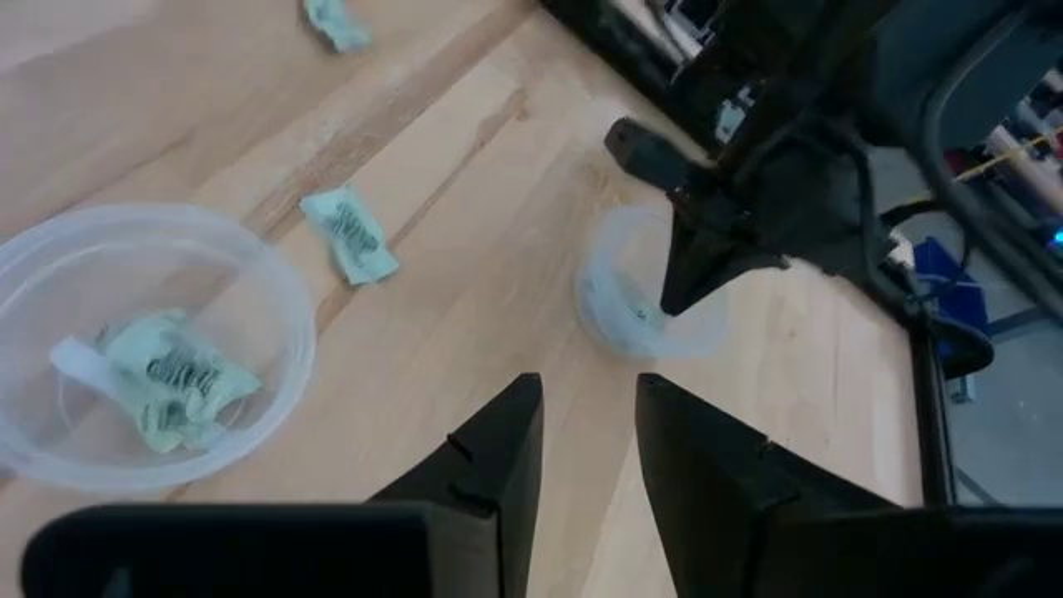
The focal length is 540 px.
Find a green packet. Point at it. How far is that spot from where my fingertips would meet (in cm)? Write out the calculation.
Where the fingertips would meet: at (587, 394), depth ≈ 10.9 cm
Green packet: at (341, 218), depth ≈ 30.2 cm
Ahead = object depth - fingertip depth = 30.2 - 10.9 = 19.3 cm
Right of the fingertips ≈ -12.0 cm
Down from the fingertips ≈ -6.6 cm
Straight-line distance = √(ahead² + right² + down²) = √(19.3² + (-12.0)² + (-6.6)²) = 23.7 cm
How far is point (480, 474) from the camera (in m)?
0.065
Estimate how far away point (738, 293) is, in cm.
47.2
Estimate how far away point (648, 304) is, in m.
0.390
